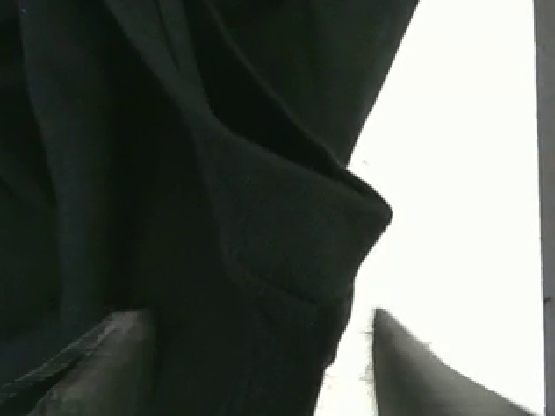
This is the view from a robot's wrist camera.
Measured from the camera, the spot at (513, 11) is 0.245 metres away.
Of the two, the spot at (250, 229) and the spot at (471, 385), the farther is the spot at (250, 229).
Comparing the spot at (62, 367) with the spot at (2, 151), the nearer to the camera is the spot at (62, 367).
